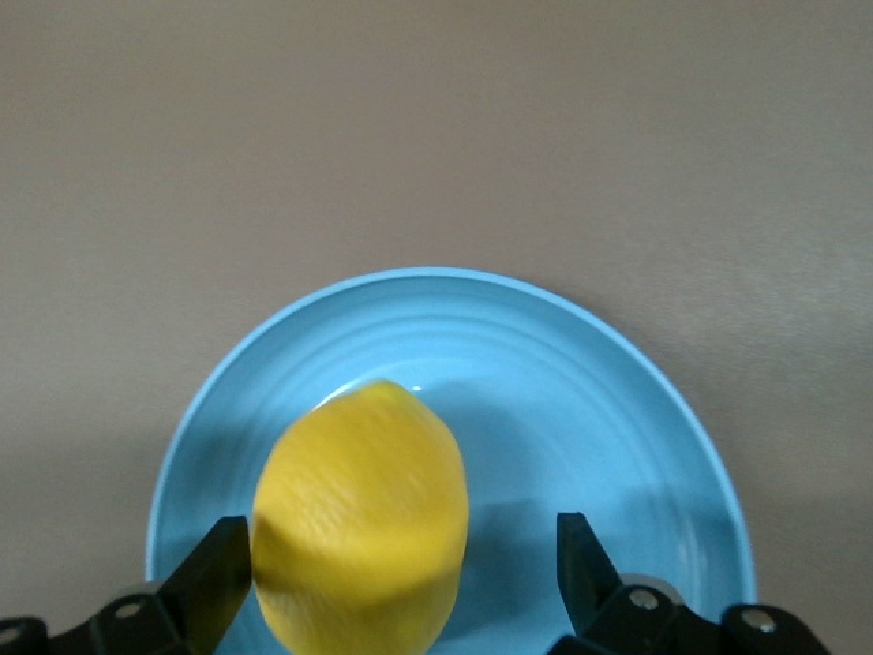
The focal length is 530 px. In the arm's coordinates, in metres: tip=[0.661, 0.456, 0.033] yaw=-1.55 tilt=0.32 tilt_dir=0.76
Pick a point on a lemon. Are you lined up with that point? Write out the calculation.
Lemon: pixel (362, 512)
Spot straight below the gripper: (405, 521)
Gap right in the image ≈ -0.002 m
Gap up in the image ≈ 0.010 m
Image right, in the arm's axes = (cos(yaw), sin(yaw)) = (cos(-1.55), sin(-1.55)) = (0.021, -1.000)
Image up, in the arm's axes = (-sin(yaw), cos(yaw)) = (1.000, 0.021)
Move = gap right × image right + gap up × image up = -0.002 × (0.021, -1.000) + 0.010 × (1.000, 0.021) = (0.010, 0.002) m
Target = tip + move = (0.661, 0.456) + (0.010, 0.002) = (0.671, 0.458) m
Distance to move = √(0.010² + 0.002²) = 0.010 m
Lined up (within 0.02 m)? 0.010 < 0.02, so yes
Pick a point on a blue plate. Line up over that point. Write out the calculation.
Blue plate: pixel (574, 411)
Spot straight below the gripper: (405, 521)
Gap right in the image ≈ 0.054 m
Gap up in the image ≈ 0.034 m
Image right, in the arm's axes = (cos(yaw), sin(yaw)) = (cos(-1.55), sin(-1.55)) = (0.021, -1.000)
Image up, in the arm's axes = (-sin(yaw), cos(yaw)) = (1.000, 0.021)
Move = gap right × image right + gap up × image up = 0.054 × (0.021, -1.000) + 0.034 × (1.000, 0.021) = (0.035, -0.053) m
Target = tip + move = (0.661, 0.456) + (0.035, -0.053) = (0.696, 0.403) m
Distance to move = √(0.035² + (-0.053)²) = 0.064 m
Lined up before the move (within 0.02 m)? 0.064 ≥ 0.02, so no
